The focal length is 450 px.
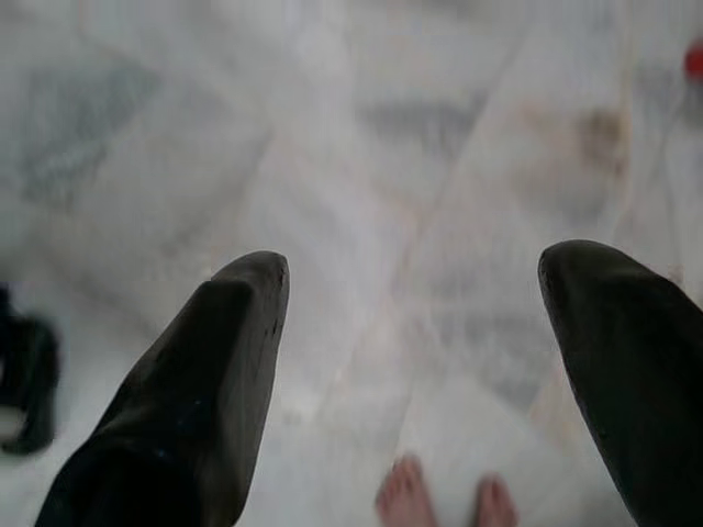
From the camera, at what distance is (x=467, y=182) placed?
0.736m

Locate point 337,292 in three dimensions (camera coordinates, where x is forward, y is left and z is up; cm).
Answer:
(70.4, 2.2, -5.4)

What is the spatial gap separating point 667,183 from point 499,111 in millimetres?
357

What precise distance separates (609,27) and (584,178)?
0.275 metres

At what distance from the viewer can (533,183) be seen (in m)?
0.774

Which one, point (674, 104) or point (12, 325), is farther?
point (674, 104)

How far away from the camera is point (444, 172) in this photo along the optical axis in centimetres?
72.5

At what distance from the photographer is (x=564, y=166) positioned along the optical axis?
31.05 inches

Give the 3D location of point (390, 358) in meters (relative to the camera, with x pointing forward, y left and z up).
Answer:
(0.726, -0.063, -0.164)

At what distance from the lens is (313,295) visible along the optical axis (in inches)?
27.48

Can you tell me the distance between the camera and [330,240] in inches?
27.40

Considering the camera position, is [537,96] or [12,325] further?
[537,96]

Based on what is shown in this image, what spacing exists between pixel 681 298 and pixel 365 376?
667mm

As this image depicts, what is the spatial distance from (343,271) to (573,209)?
1.431 feet

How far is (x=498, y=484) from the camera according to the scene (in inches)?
29.89

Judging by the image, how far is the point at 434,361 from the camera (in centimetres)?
73.9

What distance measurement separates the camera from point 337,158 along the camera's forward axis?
690mm

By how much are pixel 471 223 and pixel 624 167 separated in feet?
1.069

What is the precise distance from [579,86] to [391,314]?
0.533 m

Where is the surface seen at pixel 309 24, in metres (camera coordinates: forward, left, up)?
(0.675, 0.065, 0.358)

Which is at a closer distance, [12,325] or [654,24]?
[12,325]
